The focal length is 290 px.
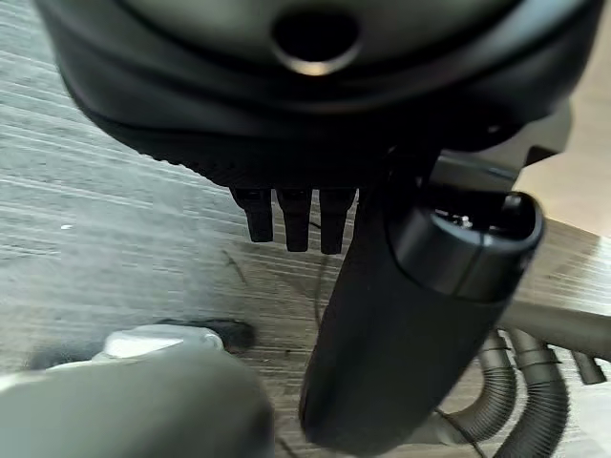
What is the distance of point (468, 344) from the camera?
6.9cm

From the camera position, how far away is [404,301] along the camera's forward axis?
2.53 inches

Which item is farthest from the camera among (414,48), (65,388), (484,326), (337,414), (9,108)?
(9,108)

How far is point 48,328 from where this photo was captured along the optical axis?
488 mm

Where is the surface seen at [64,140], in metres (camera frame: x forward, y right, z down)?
(0.500, -0.439, -0.172)

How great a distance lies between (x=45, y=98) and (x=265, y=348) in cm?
59.8

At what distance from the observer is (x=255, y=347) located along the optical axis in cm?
59.4

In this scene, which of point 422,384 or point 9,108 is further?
point 9,108

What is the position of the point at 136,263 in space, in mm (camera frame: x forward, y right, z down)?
(527, -332, 42)

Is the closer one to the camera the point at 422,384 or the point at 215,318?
the point at 422,384

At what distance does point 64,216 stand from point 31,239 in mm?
62

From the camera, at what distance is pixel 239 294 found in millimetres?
584

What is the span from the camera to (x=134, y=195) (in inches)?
20.89

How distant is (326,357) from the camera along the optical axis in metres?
0.087

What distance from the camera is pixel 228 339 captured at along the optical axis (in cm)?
57.5

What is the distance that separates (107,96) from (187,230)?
21.60 inches

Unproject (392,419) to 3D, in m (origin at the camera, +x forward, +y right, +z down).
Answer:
(0.084, 0.021, 0.051)

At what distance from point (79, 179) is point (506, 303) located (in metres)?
0.647

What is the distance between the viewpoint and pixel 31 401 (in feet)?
0.358

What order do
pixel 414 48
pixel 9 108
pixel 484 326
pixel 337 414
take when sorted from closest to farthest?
pixel 414 48 < pixel 484 326 < pixel 337 414 < pixel 9 108

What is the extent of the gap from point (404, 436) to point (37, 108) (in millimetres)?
702

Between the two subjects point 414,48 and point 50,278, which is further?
point 50,278

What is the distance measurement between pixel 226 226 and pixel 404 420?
1.786 ft
